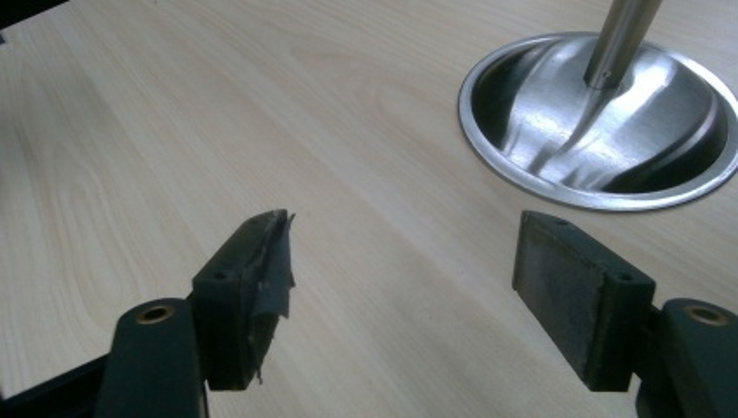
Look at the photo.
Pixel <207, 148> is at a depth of 24.2 cm.
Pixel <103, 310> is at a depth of 18.7 cm.
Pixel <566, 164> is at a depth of 19.5 cm.
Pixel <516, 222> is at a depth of 18.4 cm.
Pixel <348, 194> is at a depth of 20.7 cm.
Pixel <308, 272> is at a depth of 18.3 cm.
